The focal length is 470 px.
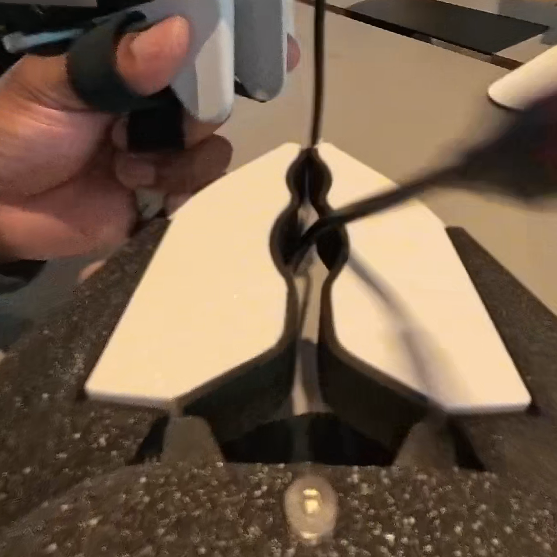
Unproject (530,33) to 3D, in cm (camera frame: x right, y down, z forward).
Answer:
(26.4, -25.4, 43.0)

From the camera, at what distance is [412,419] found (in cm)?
7.0

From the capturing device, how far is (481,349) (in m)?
0.074

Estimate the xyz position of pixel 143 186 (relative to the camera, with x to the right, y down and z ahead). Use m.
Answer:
(-0.058, -0.042, 0.203)

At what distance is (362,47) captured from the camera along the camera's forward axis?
0.466 m

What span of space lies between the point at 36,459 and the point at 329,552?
3.6 centimetres

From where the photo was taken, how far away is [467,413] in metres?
0.068

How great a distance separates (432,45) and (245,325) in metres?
0.474

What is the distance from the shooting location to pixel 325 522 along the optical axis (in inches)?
2.28

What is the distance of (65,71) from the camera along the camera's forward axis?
15.8 centimetres

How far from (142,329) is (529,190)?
23.4 cm

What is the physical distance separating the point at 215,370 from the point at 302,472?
2.0cm

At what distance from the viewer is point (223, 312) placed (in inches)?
3.15

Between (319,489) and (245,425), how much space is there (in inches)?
0.97

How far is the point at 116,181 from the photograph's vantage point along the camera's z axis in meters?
0.219

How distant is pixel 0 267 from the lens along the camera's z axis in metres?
0.237

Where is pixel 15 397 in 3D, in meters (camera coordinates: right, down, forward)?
(-0.035, 0.014, 0.070)
